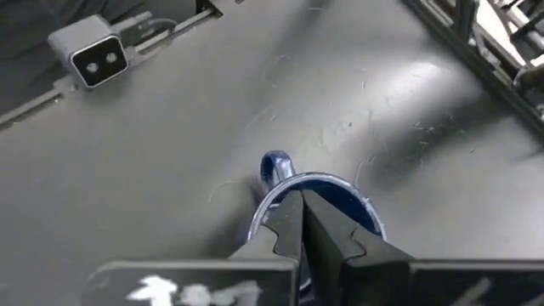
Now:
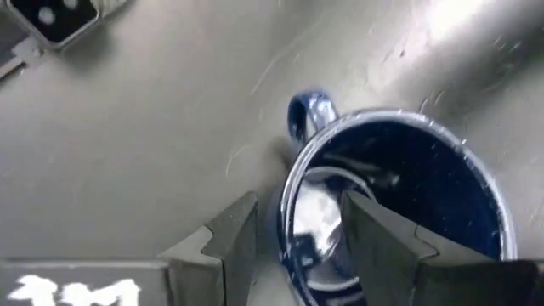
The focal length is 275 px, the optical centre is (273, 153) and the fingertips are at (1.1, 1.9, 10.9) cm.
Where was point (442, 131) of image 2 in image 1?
[356, 191]
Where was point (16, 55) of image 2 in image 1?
[55, 87]
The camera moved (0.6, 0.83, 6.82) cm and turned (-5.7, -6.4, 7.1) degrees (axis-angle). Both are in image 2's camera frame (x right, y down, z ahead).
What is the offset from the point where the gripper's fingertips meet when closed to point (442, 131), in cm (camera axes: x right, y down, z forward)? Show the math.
In image 1: (356, 191)
Lens distortion: small
With the camera's turn undone = (356, 191) rotated by (5.7, 6.4, -7.1) degrees = (393, 152)
Shift in x = 393 - 442 = -49 px
Pixels from centre = 393 - 273 = 120 px
Depth = (focal length * move right - pixels from centre * move ahead) / shift = (275 * 0.6 - 120 * 6.82) / (-49) = (165 - 818.4) / (-49) = -653.4 / (-49) = 13.3 cm
Right of the camera = (x - centre x) * depth / focal length = (442 - 273) * 13.3 / 275 = 8.2 cm
Down from the camera = (y - centre y) * depth / focal length = (131 - 153) * 13.3 / 275 = -1.1 cm
Offset = (right, down, depth) - fingertips = (8.2, -1.1, 13.3) - (1.1, 1.9, 10.9) = (7.1, -3.0, 2.4) cm
Would closing now pinch that exact spot? no
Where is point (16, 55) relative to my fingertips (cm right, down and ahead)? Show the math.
In image 1: (55, 87)
Lens distortion: small
With the camera's turn undone = (55, 87) rotated by (5.7, 6.4, -7.1) degrees = (89, 88)
Shift in x = 89 - 16 = 73 px
Pixels from centre = 89 - 273 = -184 px
Depth = (focal length * move right - pixels from centre * move ahead) / shift = (275 * 0.6 - (-184) * 6.82) / 73 = (165 - (-1254.88)) / 73 = 1419.88 / 73 = 19.5 cm
Right of the camera: about -18.5 cm
Down from the camera: about -7.1 cm
Offset = (right, down, depth) - fingertips = (-18.5, -7.1, 19.5) - (1.1, 1.9, 10.9) = (-19.6, -9.0, 8.6) cm
Would closing now pinch that exact spot? no
